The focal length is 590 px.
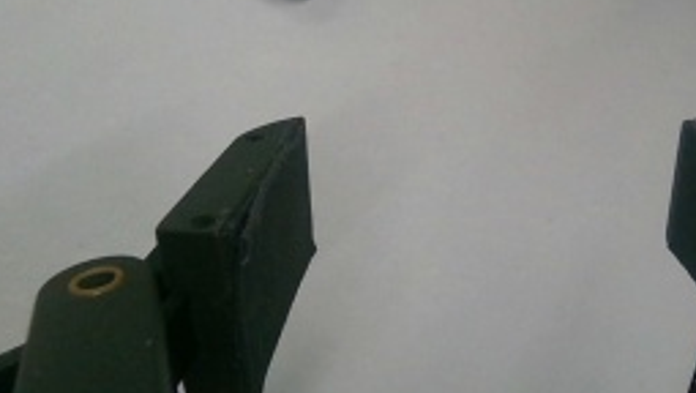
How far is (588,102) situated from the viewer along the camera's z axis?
0.225 meters

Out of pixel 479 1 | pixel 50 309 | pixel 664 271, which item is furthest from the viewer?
pixel 479 1

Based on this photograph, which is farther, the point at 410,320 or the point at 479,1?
the point at 479,1

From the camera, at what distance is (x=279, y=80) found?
0.187 m

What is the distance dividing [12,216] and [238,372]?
0.322 feet

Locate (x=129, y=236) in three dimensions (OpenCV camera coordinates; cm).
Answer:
(-5.3, 0.9, 15.6)

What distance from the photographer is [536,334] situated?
17.6 centimetres

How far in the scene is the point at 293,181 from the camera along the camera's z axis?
9.6 cm

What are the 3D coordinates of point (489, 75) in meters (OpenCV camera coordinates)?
(0.053, -0.045, 0.215)

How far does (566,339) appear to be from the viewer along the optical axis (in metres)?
0.179

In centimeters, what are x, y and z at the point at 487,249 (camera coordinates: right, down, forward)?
(4.4, 1.7, 18.4)

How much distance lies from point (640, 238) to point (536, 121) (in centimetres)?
5.7

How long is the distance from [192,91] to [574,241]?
0.430ft

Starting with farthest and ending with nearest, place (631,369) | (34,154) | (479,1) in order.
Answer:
(479,1) → (631,369) → (34,154)

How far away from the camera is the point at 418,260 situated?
17.5 cm

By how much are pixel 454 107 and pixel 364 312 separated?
80 mm

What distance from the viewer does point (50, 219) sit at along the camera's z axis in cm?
15.2

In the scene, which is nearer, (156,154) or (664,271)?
(156,154)

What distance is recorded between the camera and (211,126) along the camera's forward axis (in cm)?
17.4

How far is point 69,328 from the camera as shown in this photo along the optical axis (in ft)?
0.216

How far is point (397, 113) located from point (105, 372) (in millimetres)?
148

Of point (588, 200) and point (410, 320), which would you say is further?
point (588, 200)

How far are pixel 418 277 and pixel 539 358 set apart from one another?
0.143 ft
